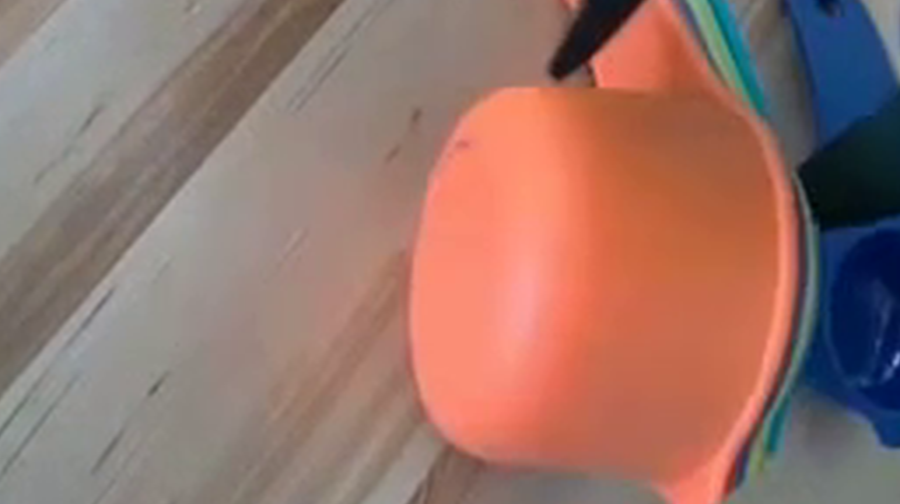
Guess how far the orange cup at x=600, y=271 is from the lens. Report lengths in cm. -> about 20.8 centimetres
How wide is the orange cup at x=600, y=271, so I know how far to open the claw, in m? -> about 0.080 metres
